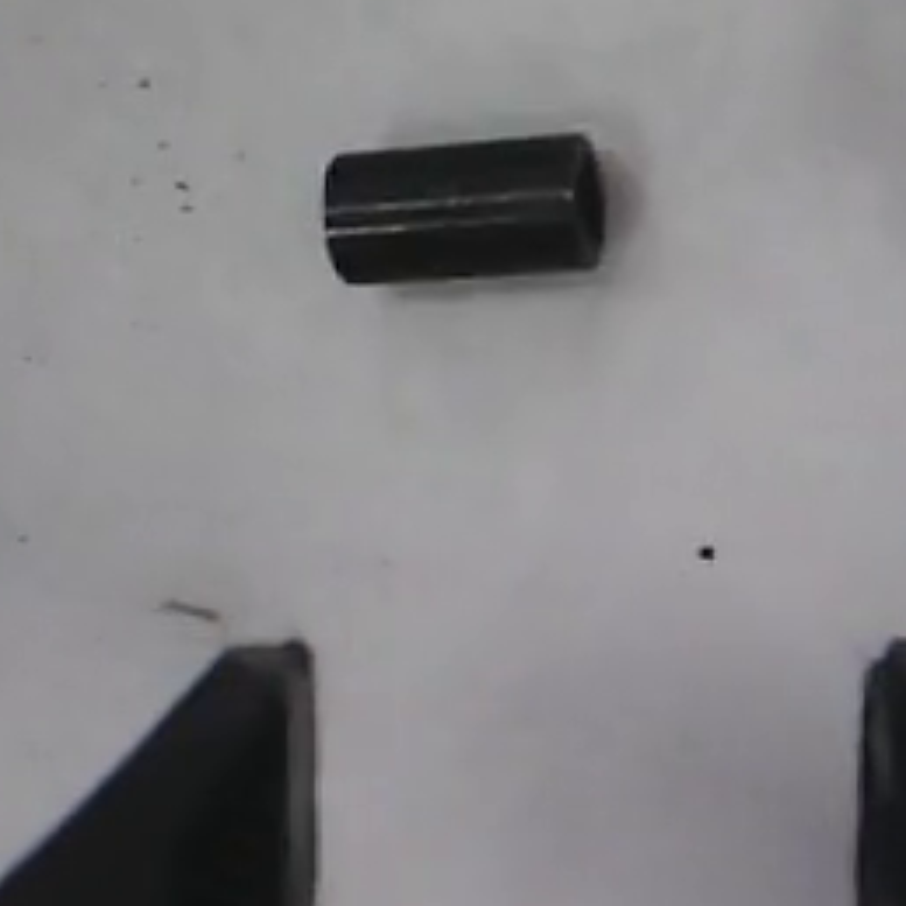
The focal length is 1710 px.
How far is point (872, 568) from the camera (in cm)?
23.2
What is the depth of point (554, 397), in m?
0.237
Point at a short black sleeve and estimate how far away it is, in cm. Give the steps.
Position in the image: (459, 215)
Edge pixels: (322, 220), (605, 200)
Size in the image = √((605 − 322)² + (220 − 200)²) = 284 px
Actual size ≈ 3.8 cm
Depth = focal length × actual size ÷ size in the image = 1710 × 3.8 ÷ 284 = 22.9 cm
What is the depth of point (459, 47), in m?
0.236
